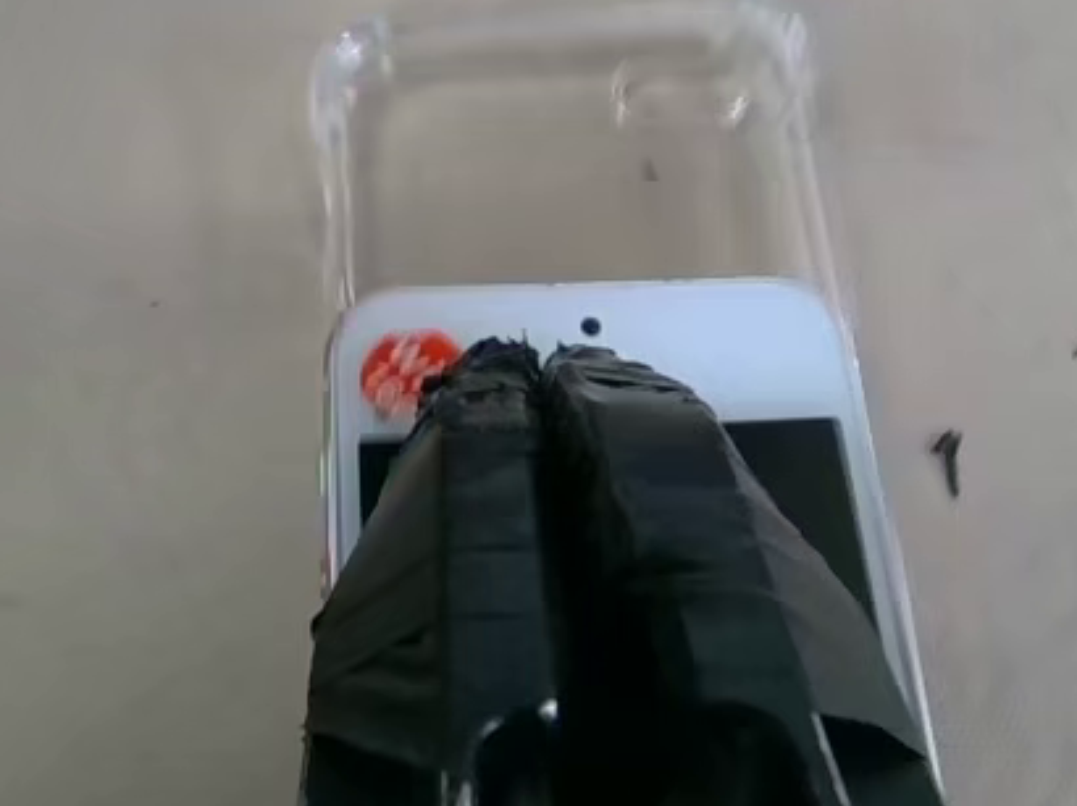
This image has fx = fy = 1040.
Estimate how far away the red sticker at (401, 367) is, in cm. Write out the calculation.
True size ≈ 1.0 cm
Edges: (370, 406), (433, 329)
Size in the image = √((433 - 370)² + (406 - 329)²) = 99 px
Depth = focal length · true size / size in the image = 1040 · 1.0 / 99 = 10.5 cm
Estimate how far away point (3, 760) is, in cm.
10.5
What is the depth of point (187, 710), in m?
0.105
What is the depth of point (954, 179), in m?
0.122
